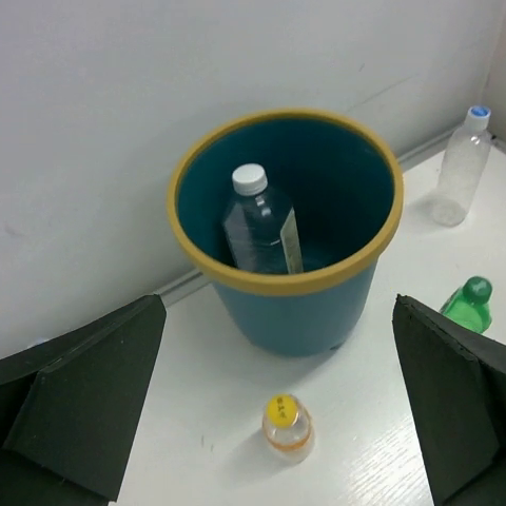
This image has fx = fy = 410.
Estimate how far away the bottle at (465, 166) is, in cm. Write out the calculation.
Real span ≈ 6.3 cm
Opposite edges: (442, 159), (482, 172)
Span in pixels = √((482 − 442)² + (172 − 159)²) = 42 px
Distance = focal length × real span / span in pixels = 410 × 6.3 / 42 = 61.5 cm
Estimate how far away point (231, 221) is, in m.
0.467
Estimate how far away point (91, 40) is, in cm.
42.6
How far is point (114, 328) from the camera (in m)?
0.111
